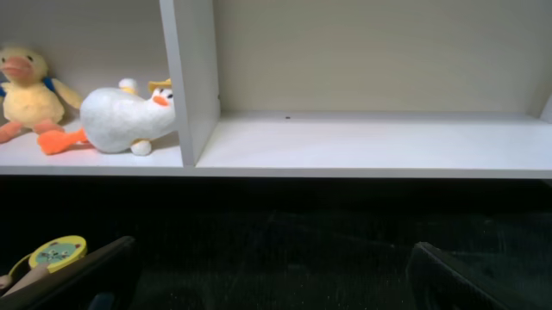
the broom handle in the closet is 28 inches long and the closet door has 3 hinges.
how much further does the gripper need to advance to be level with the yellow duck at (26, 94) approx. 28.8 cm
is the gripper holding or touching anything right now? it doesn't look like it's holding anything.
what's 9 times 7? it's 63
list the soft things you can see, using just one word plushies
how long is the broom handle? the broom handle is 28 inches long.
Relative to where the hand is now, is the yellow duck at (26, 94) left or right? left
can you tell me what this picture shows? a white shelf with a yellow duck toy and a white bird toy on its left side, above a dark area with a round yellow object in the corner.
